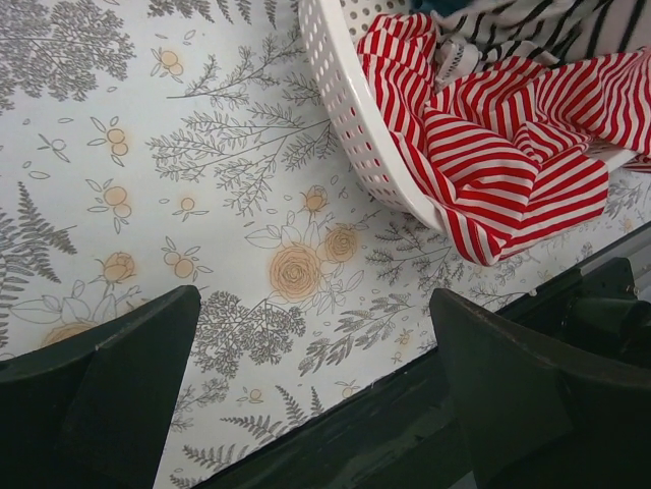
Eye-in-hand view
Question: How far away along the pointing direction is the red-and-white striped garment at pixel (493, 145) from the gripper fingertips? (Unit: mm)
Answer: 123mm.

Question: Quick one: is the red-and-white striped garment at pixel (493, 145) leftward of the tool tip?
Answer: No.

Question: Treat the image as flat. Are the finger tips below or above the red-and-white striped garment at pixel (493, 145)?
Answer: Below.

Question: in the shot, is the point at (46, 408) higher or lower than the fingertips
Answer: Lower.

